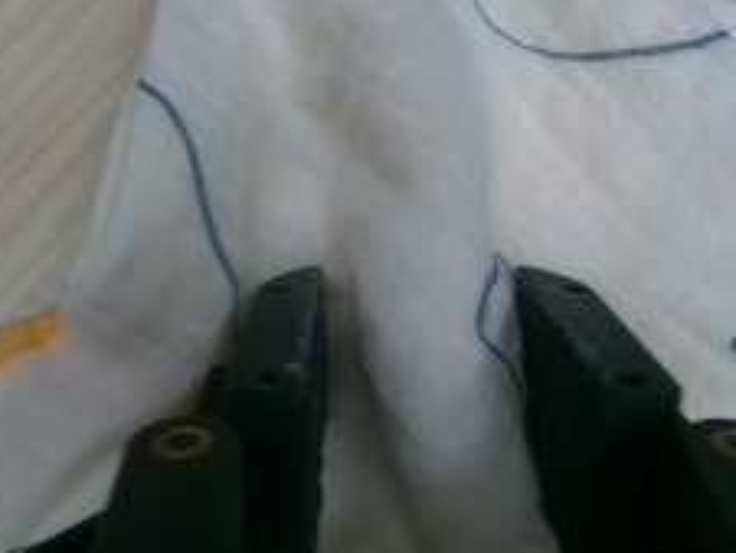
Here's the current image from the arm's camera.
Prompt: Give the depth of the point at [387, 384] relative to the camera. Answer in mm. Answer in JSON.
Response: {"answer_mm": 91}

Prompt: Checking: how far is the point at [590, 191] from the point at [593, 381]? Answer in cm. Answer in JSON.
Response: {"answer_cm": 4.9}

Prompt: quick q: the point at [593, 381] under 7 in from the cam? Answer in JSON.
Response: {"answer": true}

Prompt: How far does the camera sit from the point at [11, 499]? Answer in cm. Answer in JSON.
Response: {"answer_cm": 9.2}

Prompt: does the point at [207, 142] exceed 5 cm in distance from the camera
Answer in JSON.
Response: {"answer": true}

